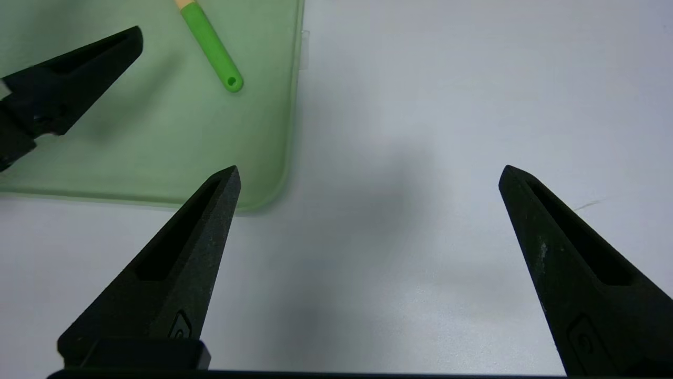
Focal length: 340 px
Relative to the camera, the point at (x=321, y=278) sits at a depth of 0.236 metres.
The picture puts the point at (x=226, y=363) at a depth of 0.237 metres.
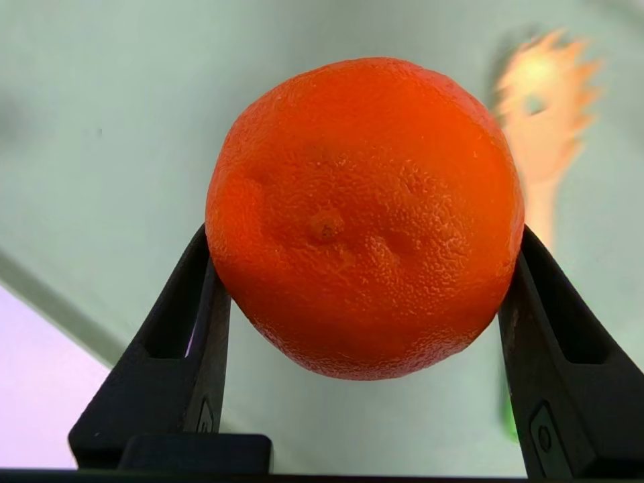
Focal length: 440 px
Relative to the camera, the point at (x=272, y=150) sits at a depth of 0.084 metres.
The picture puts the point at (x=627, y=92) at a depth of 0.191 metres.
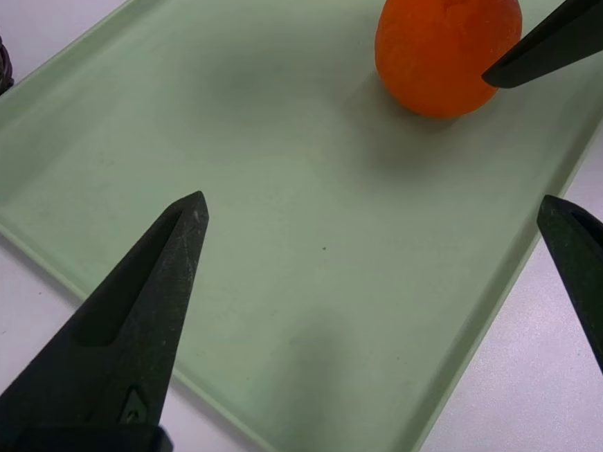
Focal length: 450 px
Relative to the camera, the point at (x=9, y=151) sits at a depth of 0.248 metres.
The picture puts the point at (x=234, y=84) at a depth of 0.265 metres.
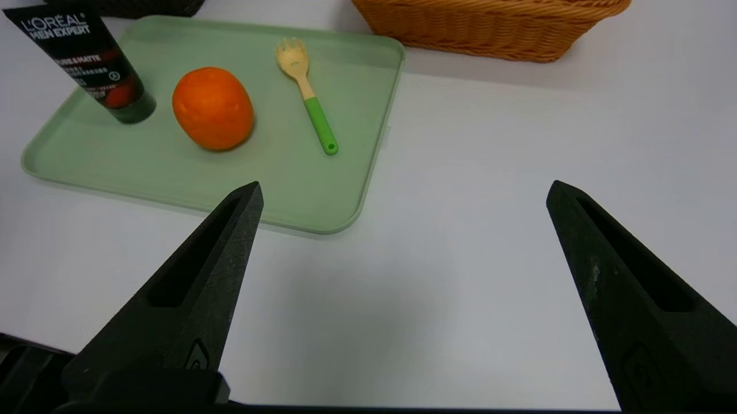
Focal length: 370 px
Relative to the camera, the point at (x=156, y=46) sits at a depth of 0.487 metres.
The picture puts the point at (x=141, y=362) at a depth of 0.060 metres.
